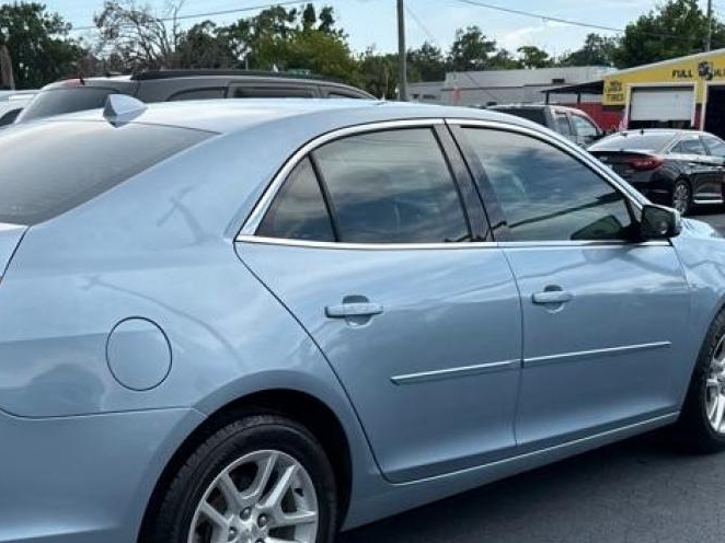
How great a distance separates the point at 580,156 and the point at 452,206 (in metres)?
0.92

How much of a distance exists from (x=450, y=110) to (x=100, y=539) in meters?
2.22

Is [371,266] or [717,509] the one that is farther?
[717,509]

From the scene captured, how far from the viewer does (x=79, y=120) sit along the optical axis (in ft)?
13.4

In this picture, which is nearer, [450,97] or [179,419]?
[179,419]

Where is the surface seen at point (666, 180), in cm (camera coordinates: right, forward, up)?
(465, 1849, 138)

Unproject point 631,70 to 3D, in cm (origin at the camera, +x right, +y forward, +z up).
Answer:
(1112, 5042, 825)

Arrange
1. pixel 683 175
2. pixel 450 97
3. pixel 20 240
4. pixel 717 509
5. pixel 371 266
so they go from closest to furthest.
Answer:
pixel 20 240 → pixel 371 266 → pixel 717 509 → pixel 683 175 → pixel 450 97

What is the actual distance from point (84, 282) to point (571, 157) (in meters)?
2.42

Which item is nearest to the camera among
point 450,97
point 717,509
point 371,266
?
point 371,266

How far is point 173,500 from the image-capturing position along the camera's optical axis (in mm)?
3095

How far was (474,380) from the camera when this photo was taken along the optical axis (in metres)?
4.00

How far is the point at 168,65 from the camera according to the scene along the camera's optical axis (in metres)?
65.5

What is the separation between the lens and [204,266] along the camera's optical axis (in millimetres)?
3256

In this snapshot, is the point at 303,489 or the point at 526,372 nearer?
the point at 303,489

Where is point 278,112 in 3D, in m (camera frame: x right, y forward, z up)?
(-0.27, 3.88, 0.52)

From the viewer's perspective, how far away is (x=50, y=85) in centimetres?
1026

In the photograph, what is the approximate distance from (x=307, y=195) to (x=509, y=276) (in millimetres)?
892

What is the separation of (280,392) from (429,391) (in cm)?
65

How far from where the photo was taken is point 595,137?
21.2 metres

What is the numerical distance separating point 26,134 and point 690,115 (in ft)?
152

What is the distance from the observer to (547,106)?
2146 centimetres

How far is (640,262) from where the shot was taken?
191 inches
